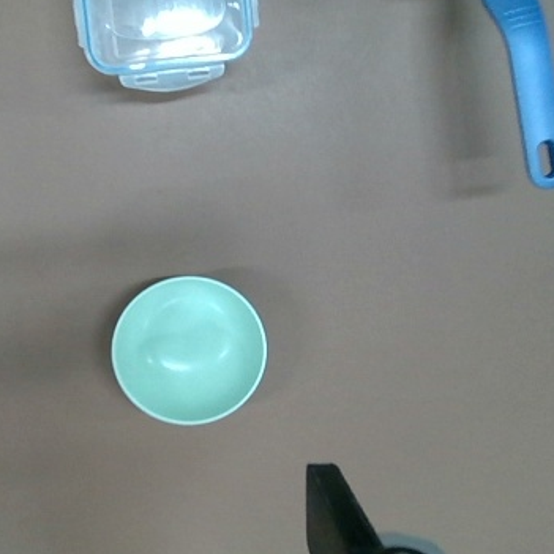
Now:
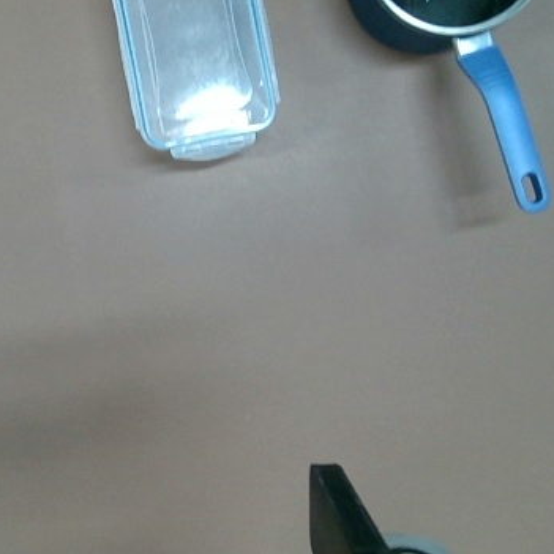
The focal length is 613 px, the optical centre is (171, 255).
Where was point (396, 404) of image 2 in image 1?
[359, 390]
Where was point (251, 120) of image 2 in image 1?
[221, 47]
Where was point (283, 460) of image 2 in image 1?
[227, 442]
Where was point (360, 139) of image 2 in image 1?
[351, 82]
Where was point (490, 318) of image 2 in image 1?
[475, 302]
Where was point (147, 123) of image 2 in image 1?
[93, 41]
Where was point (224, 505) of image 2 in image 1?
[158, 487]
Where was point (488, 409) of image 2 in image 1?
[460, 402]
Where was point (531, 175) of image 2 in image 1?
[548, 143]
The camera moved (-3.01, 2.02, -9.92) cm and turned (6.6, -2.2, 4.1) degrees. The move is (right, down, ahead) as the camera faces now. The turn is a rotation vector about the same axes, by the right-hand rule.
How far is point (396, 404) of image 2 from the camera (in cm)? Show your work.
Match in image 1: (359, 390)
Lens distortion: small
Corrected for the turn = (359, 390) rotated by (-6.6, 2.2, -4.1) degrees = (404, 453)
Disparity in y = 453 - 404 = 49 px
Pixels from centre = 453 - 255 = 198 px
Depth = (focal length * move down - pixels from centre * move ahead) / disparity = (613 * 2.02 - 198 * (-9.92)) / 49 = (1238.26 - (-1964.16)) / 49 = 3202.42 / 49 = 65.4 cm
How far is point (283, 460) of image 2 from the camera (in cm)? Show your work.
Match in image 1: (227, 442)
Lens distortion: small
Corrected for the turn = (227, 442) rotated by (-6.6, 2.2, -4.1) degrees = (270, 518)
Disparity in y = 518 - 460 = 58 px
Pixels from centre = 518 - 255 = 263 px
Depth = (focal length * move down - pixels from centre * move ahead) / disparity = (613 * 2.02 - 263 * (-9.92)) / 58 = (1238.26 - (-2608.96)) / 58 = 3847.22 / 58 = 66.3 cm
